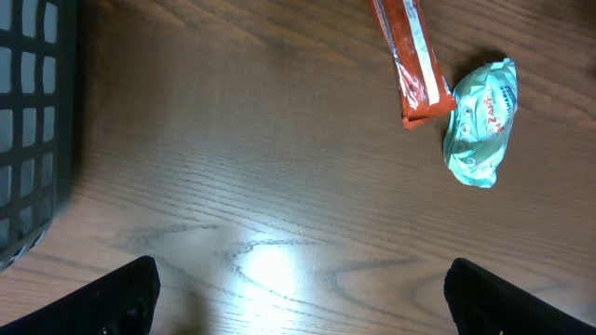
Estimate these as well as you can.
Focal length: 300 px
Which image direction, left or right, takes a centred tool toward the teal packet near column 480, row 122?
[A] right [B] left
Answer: A
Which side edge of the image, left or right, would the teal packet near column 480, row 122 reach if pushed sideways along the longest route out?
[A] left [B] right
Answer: A
